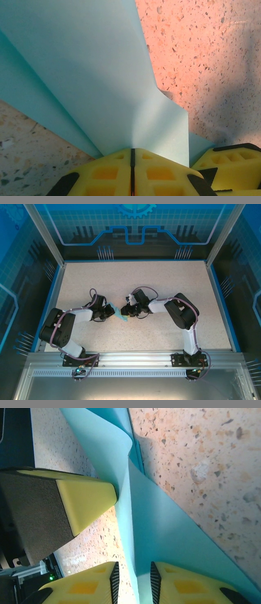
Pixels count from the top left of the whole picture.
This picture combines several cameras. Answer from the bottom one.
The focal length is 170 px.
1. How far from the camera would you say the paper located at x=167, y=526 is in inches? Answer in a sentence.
The paper located at x=167, y=526 is at a depth of 3.5 inches.
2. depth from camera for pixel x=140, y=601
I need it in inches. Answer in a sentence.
In this image, the depth of pixel x=140, y=601 is roughly 4.8 inches.
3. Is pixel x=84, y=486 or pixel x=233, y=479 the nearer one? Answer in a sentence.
Between pixel x=84, y=486 and pixel x=233, y=479, the lens is nearest to pixel x=233, y=479.
